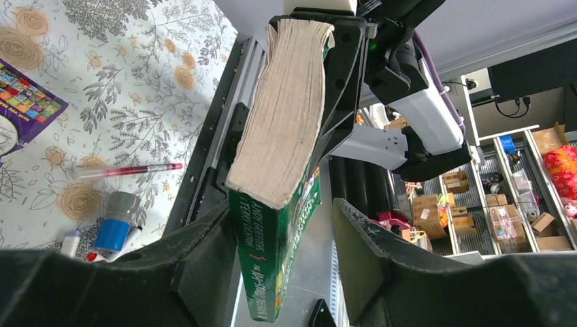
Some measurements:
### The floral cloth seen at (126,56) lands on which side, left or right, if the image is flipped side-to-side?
Right

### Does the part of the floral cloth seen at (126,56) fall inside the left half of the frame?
Yes

